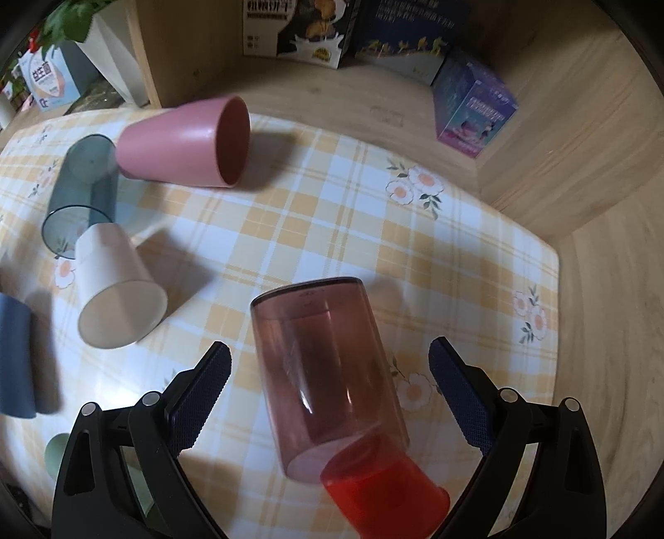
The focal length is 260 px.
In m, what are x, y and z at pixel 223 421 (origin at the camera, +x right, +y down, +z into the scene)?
(-0.068, 0.095, 0.137)

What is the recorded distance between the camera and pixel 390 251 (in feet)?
0.645

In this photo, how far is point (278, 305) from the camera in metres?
0.114

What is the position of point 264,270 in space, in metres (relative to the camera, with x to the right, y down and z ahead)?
(-0.044, -0.004, 0.174)

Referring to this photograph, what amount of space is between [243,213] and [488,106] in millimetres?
301

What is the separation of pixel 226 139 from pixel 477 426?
23.1 cm

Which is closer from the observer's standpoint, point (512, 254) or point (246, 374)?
point (246, 374)

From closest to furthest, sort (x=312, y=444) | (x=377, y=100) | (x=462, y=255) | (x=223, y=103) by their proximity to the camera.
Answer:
(x=312, y=444)
(x=223, y=103)
(x=462, y=255)
(x=377, y=100)

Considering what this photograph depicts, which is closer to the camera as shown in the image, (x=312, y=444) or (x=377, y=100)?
(x=312, y=444)

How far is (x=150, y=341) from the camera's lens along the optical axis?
0.144 meters

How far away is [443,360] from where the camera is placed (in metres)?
0.092

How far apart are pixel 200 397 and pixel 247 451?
9.2cm

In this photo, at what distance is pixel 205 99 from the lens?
25.1 centimetres

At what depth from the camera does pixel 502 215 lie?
0.774ft

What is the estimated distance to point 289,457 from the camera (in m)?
0.096

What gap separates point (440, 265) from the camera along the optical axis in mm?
201

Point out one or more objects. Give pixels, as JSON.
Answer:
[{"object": "clear brownish-pink cup", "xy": [328, 374]}, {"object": "red cup", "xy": [386, 494]}]

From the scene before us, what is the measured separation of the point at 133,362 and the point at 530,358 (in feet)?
1.151
